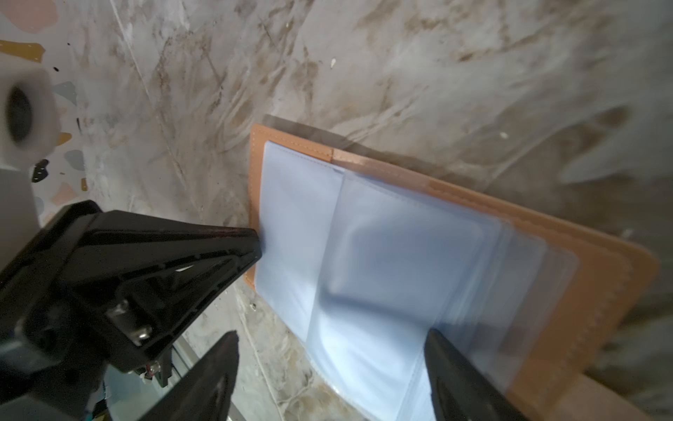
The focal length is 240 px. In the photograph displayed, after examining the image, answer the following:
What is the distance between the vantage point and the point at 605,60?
0.206 ft

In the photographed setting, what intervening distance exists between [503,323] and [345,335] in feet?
0.221

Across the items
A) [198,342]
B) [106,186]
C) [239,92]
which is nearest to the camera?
[239,92]

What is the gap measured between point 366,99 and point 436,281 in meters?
0.075

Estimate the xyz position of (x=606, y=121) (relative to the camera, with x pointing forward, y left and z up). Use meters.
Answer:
(0.064, -0.075, 0.022)

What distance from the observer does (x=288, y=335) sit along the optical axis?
0.510 feet

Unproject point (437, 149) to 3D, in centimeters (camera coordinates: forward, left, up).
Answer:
(8.9, -4.0, 2.1)

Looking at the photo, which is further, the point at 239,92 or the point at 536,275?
the point at 239,92

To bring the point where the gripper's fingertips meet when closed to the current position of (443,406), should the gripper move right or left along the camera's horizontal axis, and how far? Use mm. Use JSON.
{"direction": "right", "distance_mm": 38}

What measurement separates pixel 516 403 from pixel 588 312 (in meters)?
0.038

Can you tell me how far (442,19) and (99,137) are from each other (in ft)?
1.491

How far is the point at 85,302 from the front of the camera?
9.6 centimetres

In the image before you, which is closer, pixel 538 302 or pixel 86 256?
pixel 538 302

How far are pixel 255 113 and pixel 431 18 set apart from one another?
0.102 metres

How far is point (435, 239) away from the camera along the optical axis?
8.8 centimetres

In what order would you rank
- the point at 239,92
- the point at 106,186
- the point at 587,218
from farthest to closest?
1. the point at 106,186
2. the point at 239,92
3. the point at 587,218

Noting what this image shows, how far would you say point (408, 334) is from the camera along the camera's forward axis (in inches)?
3.91

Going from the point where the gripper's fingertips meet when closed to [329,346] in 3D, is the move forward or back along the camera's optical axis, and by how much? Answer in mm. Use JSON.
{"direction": "forward", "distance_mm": 29}

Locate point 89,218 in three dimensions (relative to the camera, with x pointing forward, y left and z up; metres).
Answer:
(0.126, 0.129, -0.005)

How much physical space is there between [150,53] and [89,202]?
0.145 m

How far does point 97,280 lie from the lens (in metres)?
0.101

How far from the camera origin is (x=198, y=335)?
23.8 centimetres

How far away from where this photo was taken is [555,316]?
0.072 m

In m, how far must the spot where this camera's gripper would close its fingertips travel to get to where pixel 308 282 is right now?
0.040

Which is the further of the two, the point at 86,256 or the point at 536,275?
the point at 86,256

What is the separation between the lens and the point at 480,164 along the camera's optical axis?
82mm

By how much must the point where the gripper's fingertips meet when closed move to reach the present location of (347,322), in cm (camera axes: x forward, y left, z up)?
(2.0, -0.7, -0.1)
